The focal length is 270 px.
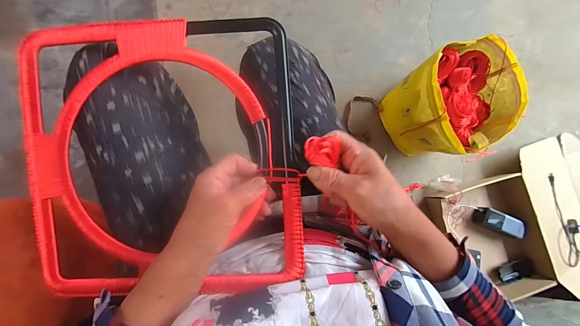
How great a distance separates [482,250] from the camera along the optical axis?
80.4cm

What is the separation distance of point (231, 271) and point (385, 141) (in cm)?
63.4

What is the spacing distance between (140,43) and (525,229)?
101.7 cm

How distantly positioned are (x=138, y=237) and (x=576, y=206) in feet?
3.834

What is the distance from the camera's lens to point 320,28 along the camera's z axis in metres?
0.801

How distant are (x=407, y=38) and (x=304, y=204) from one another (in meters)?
0.748

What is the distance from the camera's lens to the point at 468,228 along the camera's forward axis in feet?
2.662

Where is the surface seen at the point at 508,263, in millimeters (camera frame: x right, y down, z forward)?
(655, 300, 813)

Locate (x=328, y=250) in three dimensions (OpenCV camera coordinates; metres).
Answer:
(0.046, 0.104, 0.323)

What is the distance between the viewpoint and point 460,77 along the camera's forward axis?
62.7cm

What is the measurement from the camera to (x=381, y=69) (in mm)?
850

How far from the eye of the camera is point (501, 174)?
806mm

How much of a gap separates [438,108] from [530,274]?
627 millimetres

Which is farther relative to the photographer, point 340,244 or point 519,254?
point 519,254

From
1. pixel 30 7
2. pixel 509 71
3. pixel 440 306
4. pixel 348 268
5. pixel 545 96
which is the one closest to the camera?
pixel 440 306

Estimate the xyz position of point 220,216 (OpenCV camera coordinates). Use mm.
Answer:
(-71, 55, 280)

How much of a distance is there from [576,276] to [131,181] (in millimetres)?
1114

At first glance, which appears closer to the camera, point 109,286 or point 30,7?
point 109,286

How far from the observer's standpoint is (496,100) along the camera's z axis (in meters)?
0.677

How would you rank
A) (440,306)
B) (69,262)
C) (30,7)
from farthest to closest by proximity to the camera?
(30,7), (69,262), (440,306)

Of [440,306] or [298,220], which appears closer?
[440,306]

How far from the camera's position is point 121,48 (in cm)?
32.7

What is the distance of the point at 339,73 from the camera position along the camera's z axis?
82.9cm
